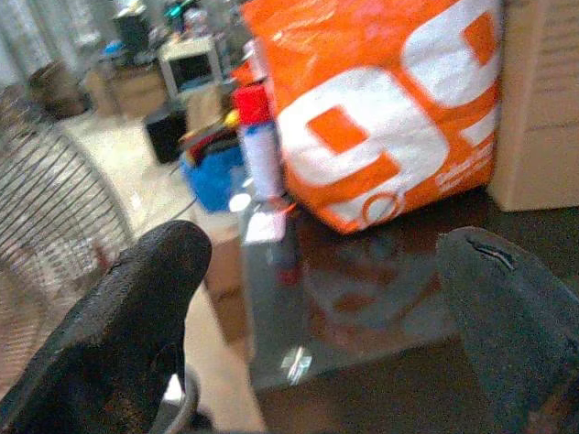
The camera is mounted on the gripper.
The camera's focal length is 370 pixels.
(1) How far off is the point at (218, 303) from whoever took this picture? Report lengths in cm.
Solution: 104.7 cm
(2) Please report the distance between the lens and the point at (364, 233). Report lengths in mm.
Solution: 528 mm
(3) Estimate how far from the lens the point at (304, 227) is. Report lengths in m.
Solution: 0.564 m
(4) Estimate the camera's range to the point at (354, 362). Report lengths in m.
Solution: 0.360 m
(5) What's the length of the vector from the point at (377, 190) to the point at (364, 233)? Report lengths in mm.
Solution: 69 mm
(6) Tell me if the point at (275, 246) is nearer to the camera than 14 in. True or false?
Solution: false
